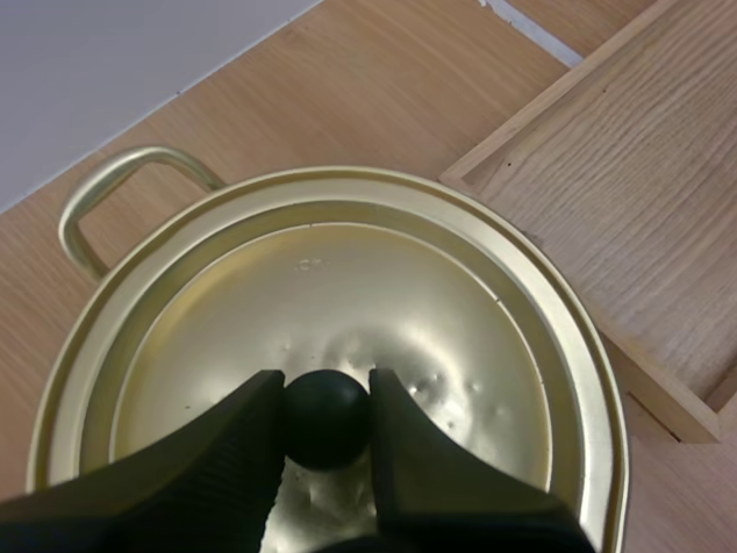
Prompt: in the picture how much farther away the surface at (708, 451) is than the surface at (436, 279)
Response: Estimated 4.5 centimetres.

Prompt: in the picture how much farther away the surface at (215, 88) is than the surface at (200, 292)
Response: Estimated 11.2 centimetres.

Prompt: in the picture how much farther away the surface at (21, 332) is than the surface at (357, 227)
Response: Estimated 6.2 centimetres.

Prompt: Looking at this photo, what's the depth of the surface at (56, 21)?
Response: Depth: 28.5 centimetres.

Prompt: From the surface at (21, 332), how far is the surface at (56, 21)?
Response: Somewhere around 20.1 centimetres.

